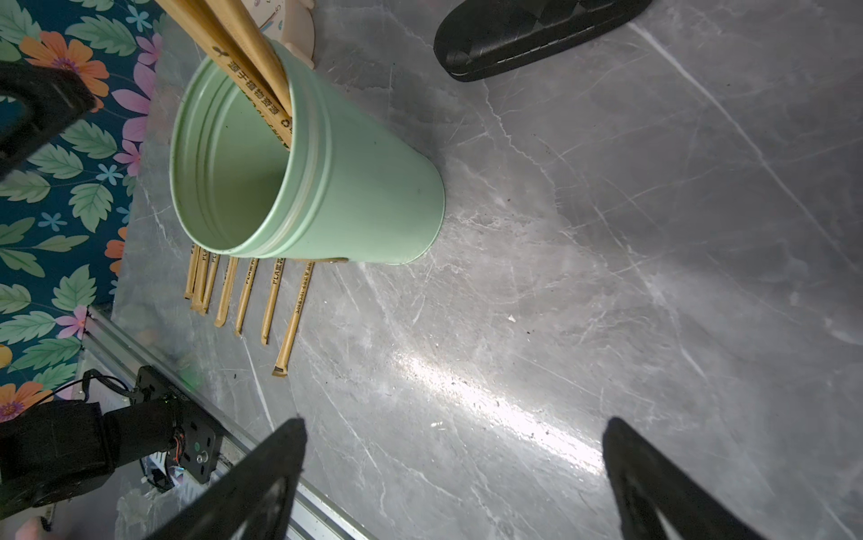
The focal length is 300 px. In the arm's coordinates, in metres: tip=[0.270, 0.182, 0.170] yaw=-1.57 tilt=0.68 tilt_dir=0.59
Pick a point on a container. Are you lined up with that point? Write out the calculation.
Container: pixel (346, 197)
Spot straight below the gripper: (528, 350)
Gap right in the image ≈ -0.076 m
Gap up in the image ≈ 0.089 m
Image right, in the arm's axes = (cos(yaw), sin(yaw)) = (cos(-1.57), sin(-1.57)) = (0.001, -1.000)
Image up, in the arm's axes = (-sin(yaw), cos(yaw)) = (1.000, 0.001)
Move = gap right × image right + gap up × image up = -0.076 × (0.001, -1.000) + 0.089 × (1.000, 0.001) = (0.089, 0.076) m
New position = tip + move = (0.270, 0.182) + (0.089, 0.076) = (0.359, 0.258) m
Length of the move = √(0.089² + 0.076²) = 0.117 m
Lined up (within 0.02 m)? 0.117 ≥ 0.02, so no
